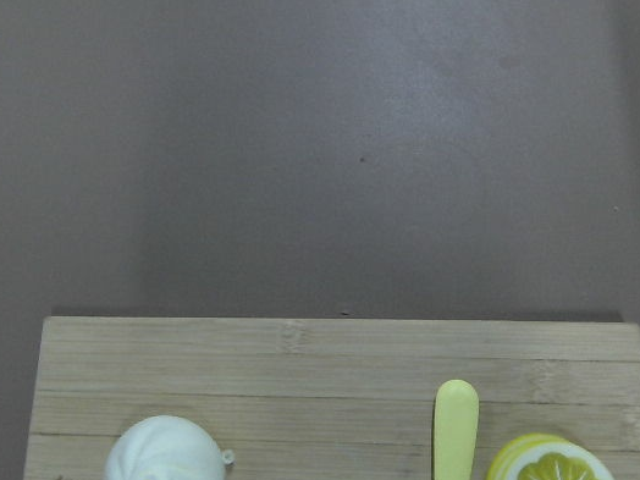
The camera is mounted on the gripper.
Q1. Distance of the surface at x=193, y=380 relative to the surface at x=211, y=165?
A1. 13.2 cm

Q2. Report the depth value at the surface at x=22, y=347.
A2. 33.6 cm

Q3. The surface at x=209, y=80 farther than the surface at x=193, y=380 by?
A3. 5.9 cm

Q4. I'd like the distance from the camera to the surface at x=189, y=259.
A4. 34.3 cm

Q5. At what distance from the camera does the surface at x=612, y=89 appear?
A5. 35.1 cm

